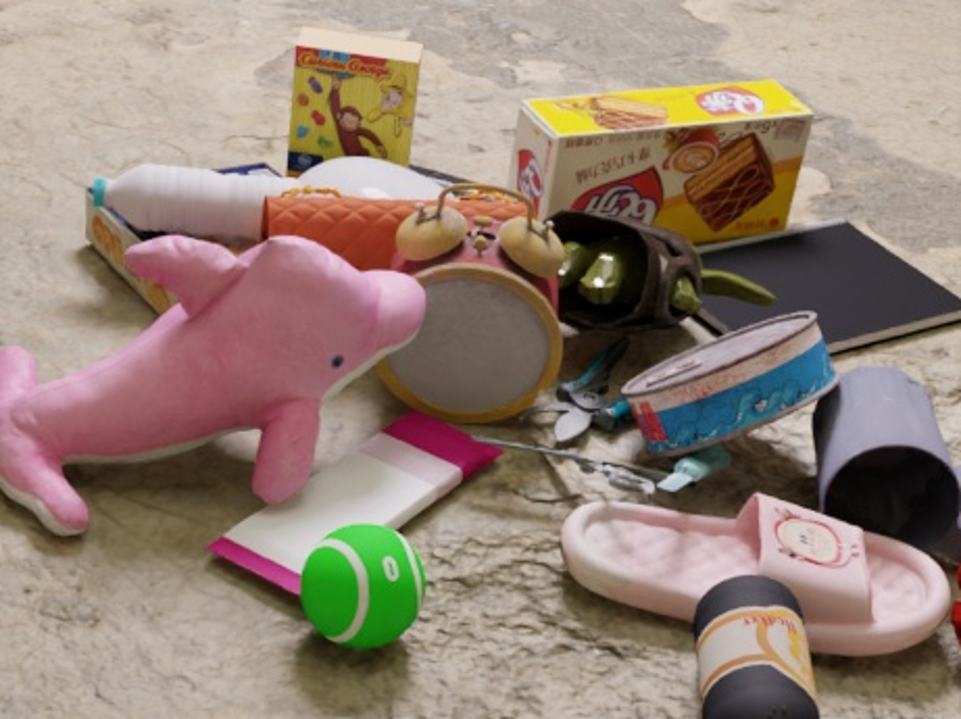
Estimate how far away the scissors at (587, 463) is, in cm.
112.5
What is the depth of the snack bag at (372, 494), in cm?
110.6
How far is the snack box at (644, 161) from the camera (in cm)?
145.2
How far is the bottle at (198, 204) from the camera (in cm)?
126.4
